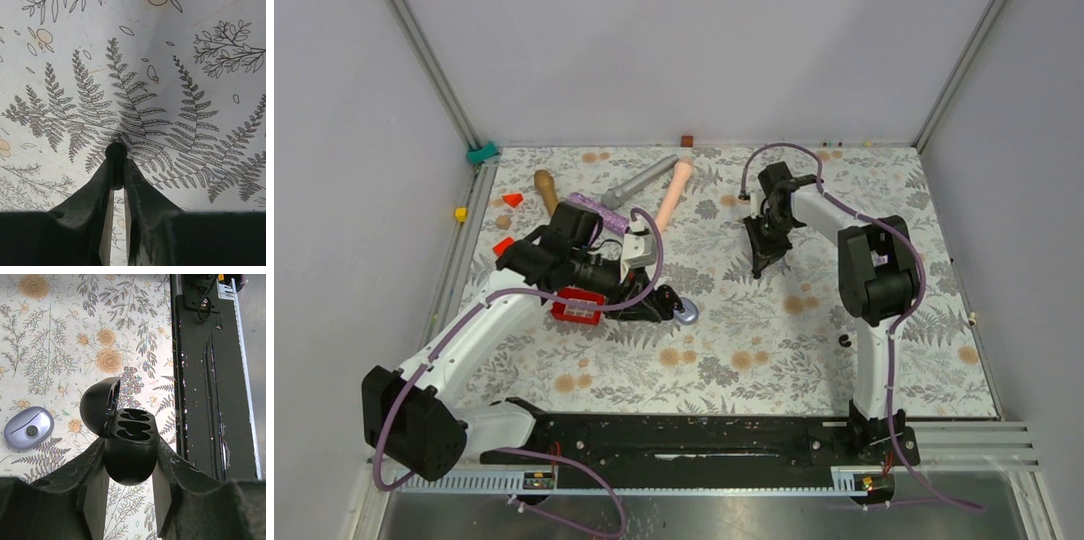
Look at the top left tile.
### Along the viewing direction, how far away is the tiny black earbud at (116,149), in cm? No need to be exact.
about 15 cm

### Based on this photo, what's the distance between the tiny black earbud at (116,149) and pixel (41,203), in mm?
about 102 mm

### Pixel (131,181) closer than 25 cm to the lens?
yep

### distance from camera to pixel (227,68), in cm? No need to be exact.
about 12 cm

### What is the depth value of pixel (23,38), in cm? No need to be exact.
about 13 cm

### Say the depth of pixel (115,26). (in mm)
about 115 mm

